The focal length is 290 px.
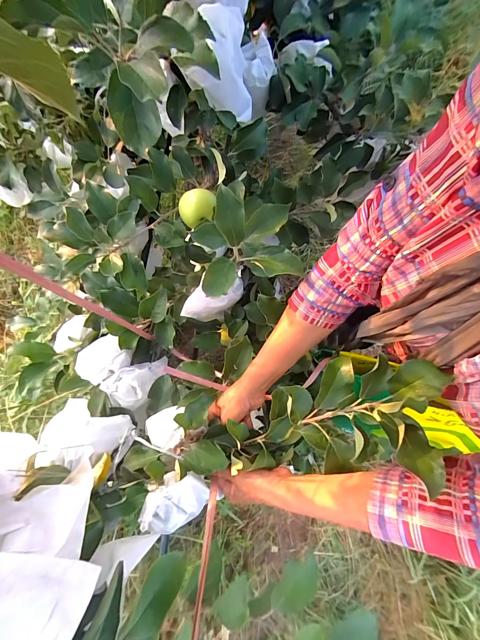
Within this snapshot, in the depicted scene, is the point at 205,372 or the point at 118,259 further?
the point at 205,372

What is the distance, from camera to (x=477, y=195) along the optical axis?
197 mm

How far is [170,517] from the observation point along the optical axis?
1.205ft

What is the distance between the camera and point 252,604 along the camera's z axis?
390 millimetres

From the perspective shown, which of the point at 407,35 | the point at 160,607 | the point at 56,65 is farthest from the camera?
the point at 407,35

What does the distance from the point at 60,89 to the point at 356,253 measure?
29.0 cm

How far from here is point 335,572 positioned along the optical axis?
103.6 cm

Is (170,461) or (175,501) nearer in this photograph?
(175,501)

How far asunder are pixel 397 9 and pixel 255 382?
0.594 meters

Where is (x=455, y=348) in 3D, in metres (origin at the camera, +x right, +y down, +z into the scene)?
(0.207, 0.028, 0.279)

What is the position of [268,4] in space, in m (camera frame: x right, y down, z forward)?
(0.054, -0.597, 0.548)

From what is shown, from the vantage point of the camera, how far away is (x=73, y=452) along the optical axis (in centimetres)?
39.5

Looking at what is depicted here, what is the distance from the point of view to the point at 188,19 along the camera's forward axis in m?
0.258

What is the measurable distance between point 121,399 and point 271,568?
954 mm

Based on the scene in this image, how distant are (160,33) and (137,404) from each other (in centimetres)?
47.2

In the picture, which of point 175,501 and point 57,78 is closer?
point 57,78

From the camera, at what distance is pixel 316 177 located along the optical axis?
19.29 inches

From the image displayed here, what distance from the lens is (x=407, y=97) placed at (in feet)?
1.213

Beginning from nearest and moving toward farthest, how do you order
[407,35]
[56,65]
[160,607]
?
1. [56,65]
2. [160,607]
3. [407,35]

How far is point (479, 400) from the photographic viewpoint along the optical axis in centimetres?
27.3

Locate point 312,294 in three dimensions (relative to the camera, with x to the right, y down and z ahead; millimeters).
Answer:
(94, -33, 375)

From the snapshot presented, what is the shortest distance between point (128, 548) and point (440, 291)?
0.449 m

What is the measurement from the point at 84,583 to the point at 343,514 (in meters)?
0.286
